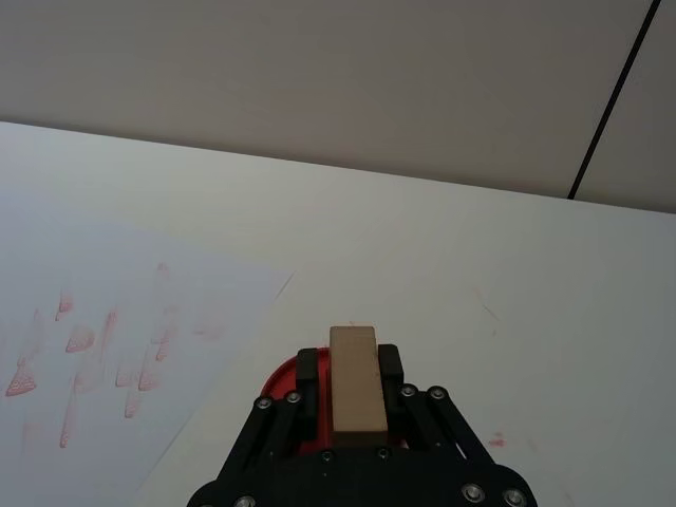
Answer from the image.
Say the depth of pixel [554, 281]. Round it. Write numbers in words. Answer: twenty-six centimetres
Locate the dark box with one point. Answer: can't see any dark box
